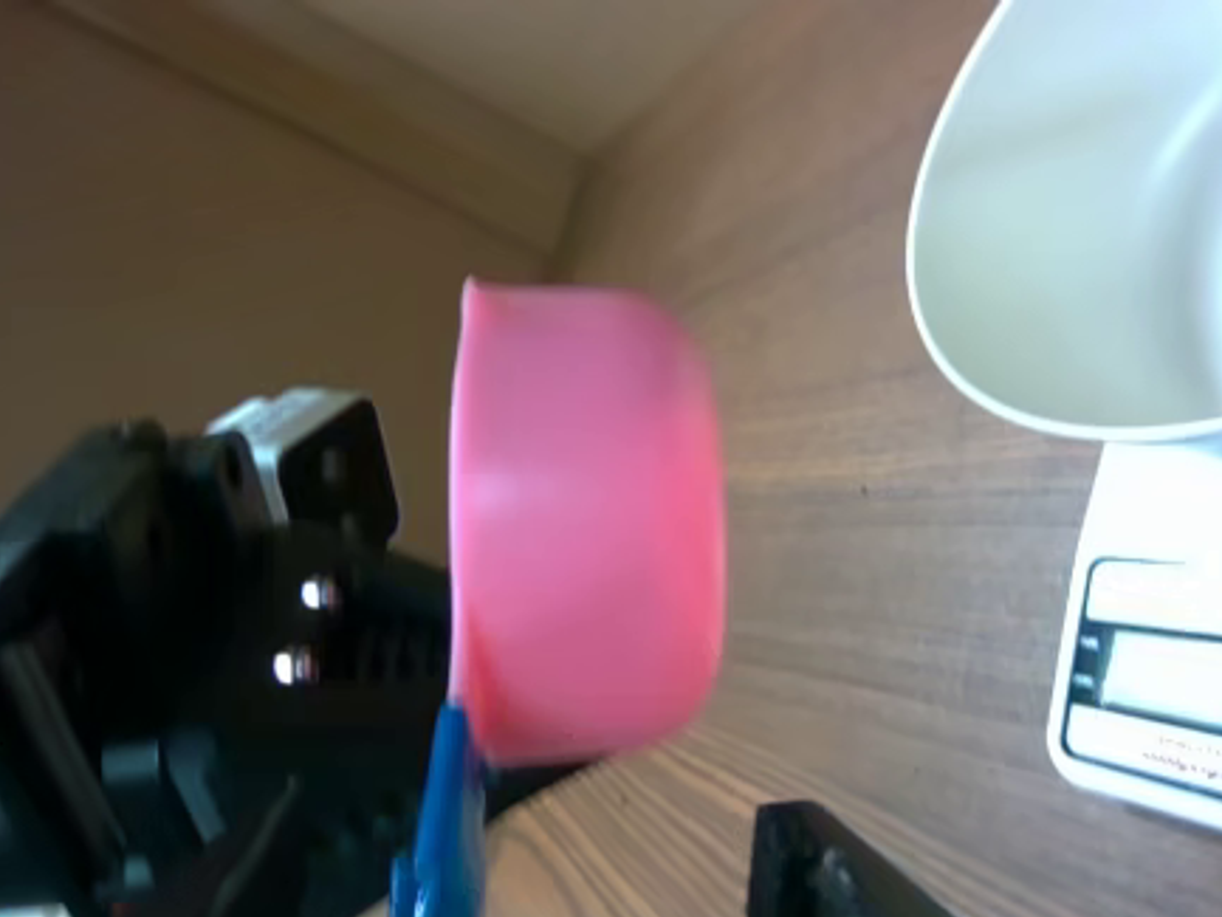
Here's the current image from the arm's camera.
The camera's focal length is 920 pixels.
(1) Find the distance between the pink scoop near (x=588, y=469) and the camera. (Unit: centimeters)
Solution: 10.8
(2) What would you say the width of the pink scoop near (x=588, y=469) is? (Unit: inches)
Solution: 1.3
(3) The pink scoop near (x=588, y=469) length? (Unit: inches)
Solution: 2.4
